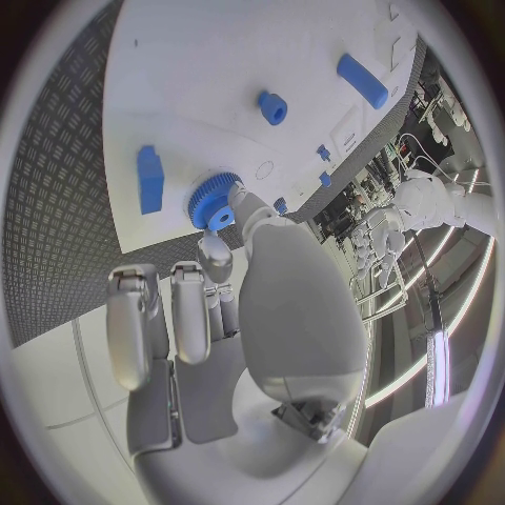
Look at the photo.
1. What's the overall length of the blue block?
around 3.2 cm
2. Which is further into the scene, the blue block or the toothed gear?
the toothed gear
